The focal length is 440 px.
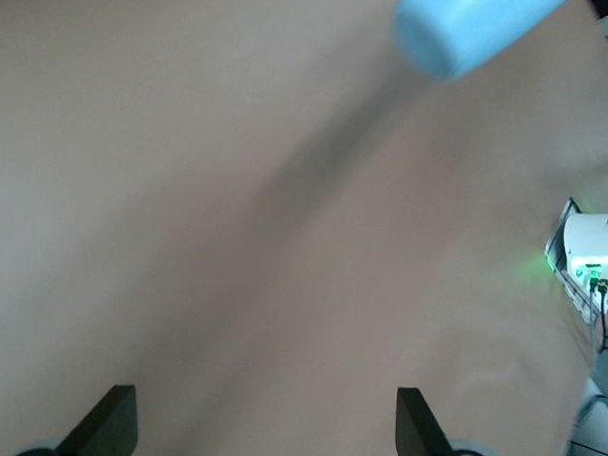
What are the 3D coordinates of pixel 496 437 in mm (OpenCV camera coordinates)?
(319, 348, 730)

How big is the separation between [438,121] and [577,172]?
478mm

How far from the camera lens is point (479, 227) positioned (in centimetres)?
80.0

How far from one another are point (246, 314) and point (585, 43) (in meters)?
1.212

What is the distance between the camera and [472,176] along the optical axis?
32.09 inches

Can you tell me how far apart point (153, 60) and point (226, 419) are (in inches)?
16.75

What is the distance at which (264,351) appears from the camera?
1.742ft

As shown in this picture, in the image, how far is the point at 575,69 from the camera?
3.682 ft

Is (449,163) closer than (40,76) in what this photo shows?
No

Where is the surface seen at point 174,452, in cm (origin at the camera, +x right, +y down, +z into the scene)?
(-13.6, 23.5, 45.6)

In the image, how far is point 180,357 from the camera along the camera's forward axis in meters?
0.477

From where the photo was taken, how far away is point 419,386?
0.656 meters

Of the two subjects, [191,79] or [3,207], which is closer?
[3,207]

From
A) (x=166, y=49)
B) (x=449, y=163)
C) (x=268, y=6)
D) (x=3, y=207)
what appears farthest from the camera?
(x=449, y=163)

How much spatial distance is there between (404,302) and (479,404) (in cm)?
22.7

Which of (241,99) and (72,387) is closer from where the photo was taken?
(72,387)

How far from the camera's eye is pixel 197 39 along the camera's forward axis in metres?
0.556

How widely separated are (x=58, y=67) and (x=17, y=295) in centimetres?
24.1

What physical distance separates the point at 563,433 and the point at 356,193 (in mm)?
627

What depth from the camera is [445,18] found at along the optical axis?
0.290 m

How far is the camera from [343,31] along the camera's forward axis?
697 millimetres

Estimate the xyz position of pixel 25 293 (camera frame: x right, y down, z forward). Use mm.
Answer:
(-264, 62, 409)

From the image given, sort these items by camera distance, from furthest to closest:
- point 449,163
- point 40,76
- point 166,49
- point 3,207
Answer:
point 449,163 > point 166,49 > point 40,76 > point 3,207
